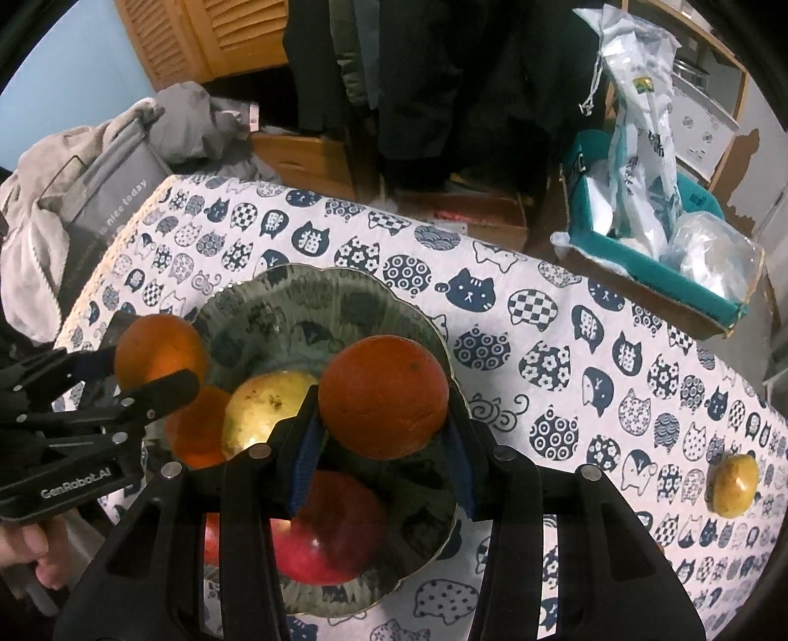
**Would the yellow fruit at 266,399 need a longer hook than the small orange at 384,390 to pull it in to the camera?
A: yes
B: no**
A

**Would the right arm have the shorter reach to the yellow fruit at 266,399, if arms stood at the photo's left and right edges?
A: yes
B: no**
B

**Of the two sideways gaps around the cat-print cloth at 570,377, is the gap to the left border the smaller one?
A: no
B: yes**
A

